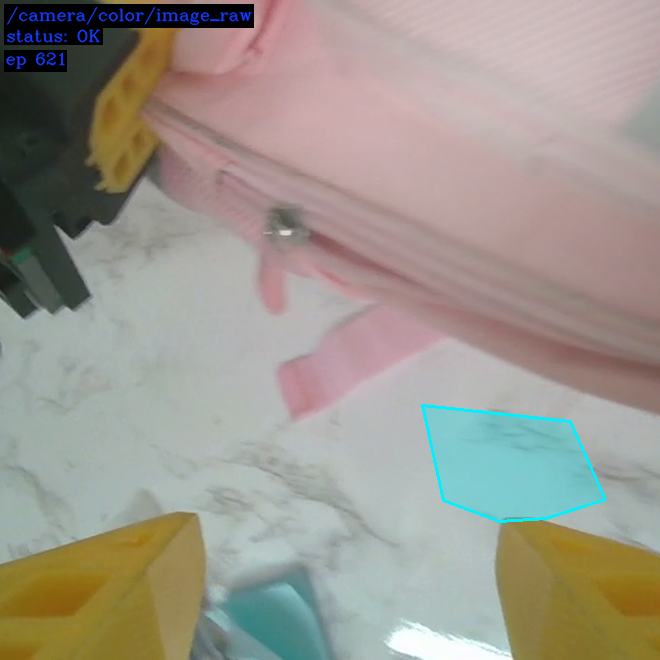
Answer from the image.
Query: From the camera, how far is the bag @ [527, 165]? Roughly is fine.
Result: ~10cm
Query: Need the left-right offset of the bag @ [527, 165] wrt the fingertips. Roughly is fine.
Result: right 3cm
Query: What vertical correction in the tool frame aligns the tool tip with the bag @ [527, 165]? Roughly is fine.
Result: up 6cm
